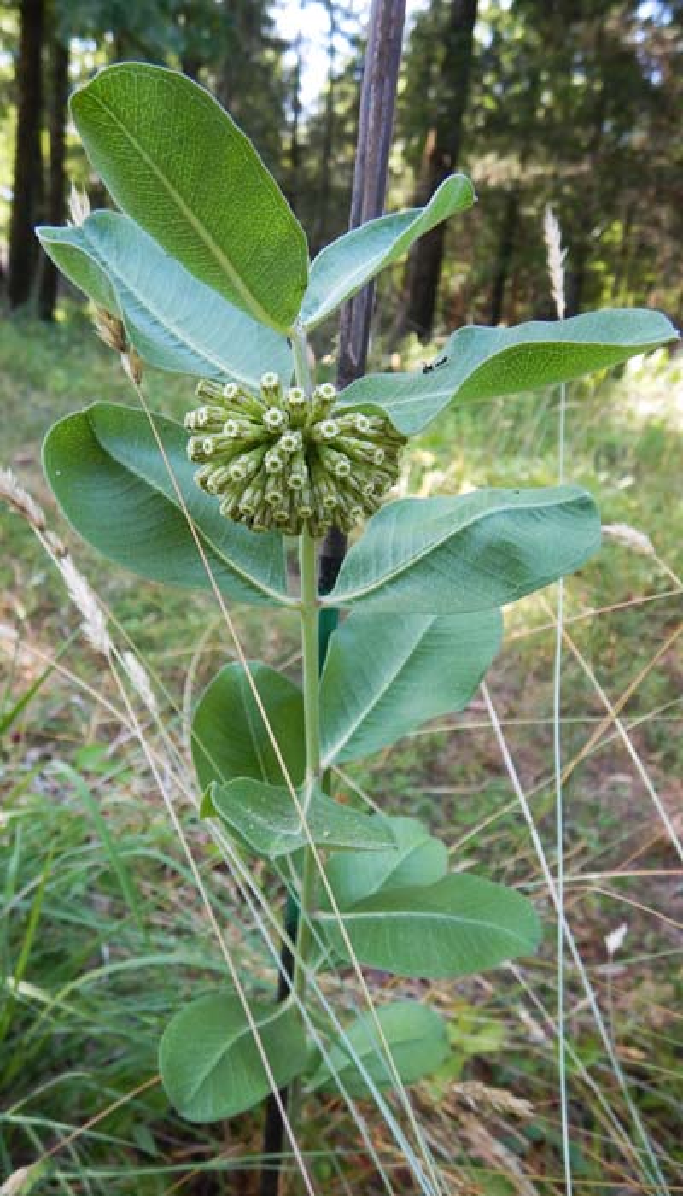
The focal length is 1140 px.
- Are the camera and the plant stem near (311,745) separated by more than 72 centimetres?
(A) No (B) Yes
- A
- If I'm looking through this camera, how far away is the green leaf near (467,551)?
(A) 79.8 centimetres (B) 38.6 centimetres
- B
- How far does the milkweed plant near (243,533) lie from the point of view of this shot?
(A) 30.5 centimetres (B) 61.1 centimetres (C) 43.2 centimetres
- C
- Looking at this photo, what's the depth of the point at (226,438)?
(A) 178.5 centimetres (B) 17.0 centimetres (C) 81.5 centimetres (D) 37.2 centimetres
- D
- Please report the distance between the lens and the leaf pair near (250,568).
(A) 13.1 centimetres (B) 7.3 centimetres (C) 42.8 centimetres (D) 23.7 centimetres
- C
